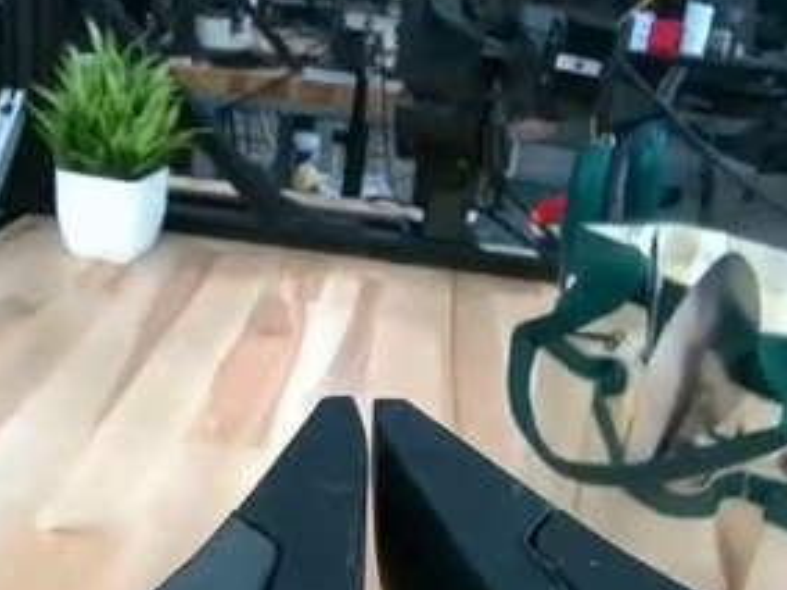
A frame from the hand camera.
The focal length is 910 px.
Can you tell me if the white pot seen at (109,211) is too wide for a gripper that opens to 40 mm? Answer: yes
Tell me: right or left, which way does the white pot seen at (109,211) have to move to be centred across the width of the photo? Answer: right
